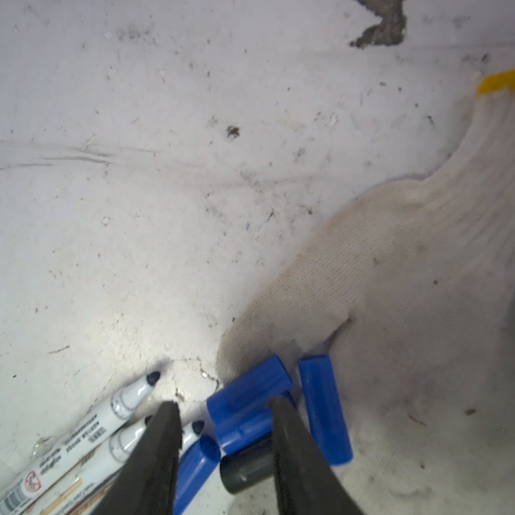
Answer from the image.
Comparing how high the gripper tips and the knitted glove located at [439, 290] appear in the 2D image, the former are lower.
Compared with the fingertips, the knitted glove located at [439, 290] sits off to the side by 0.08 m to the right.
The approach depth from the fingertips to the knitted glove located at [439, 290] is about 0.03 m.
